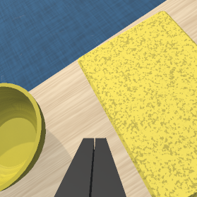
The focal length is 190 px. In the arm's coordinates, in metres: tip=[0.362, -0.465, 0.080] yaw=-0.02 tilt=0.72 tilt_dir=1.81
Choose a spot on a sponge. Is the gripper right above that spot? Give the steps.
Sponge: pixel (176, 111)
Going straight down, the gripper lands at: (109, 155)
Offset right in the image ≈ 0.045 m
Offset up in the image ≈ 0.017 m
Image right, in the arm's axes = (cos(yaw), sin(yaw)) = (cos(-0.02), sin(-0.02)) = (1.000, -0.020)
Image up, in the arm's axes = (-sin(yaw), cos(yaw)) = (0.020, 1.000)
Move = offset right · image right + offset up · image up = 0.045 · (1.000, -0.020) + 0.017 · (0.020, 1.000) = (0.045, 0.016) m
Goal = tip + move = (0.362, -0.465) + (0.045, 0.016) = (0.407, -0.449) m
Distance to move = √(0.045² + 0.016²) = 0.048 m
Lined up (within 0.02 m)? 0.048 ≥ 0.02, so no
